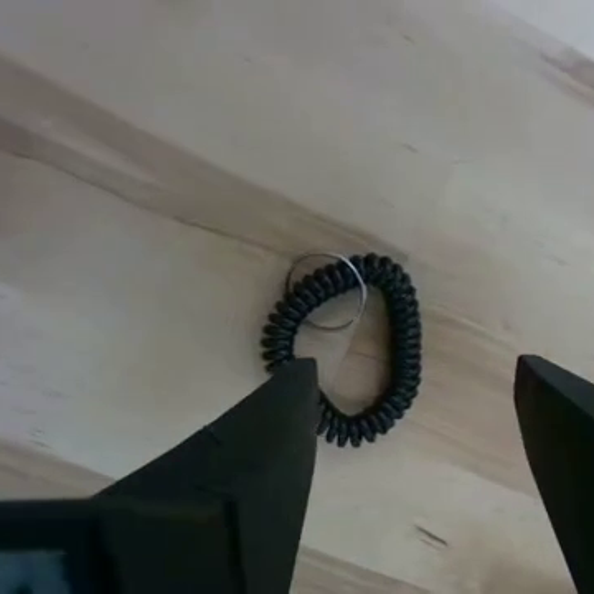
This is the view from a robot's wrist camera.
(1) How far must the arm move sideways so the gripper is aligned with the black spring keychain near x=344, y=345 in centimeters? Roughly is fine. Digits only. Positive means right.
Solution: -2
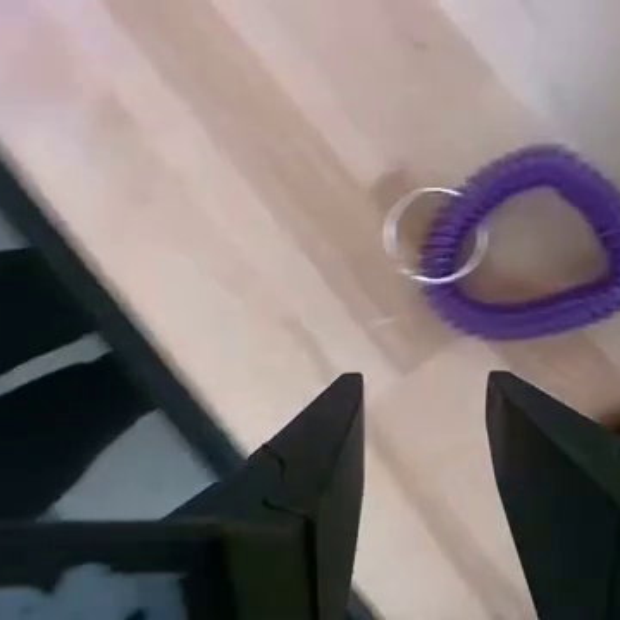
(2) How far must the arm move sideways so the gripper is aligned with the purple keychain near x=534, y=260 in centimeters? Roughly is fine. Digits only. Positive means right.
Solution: 3
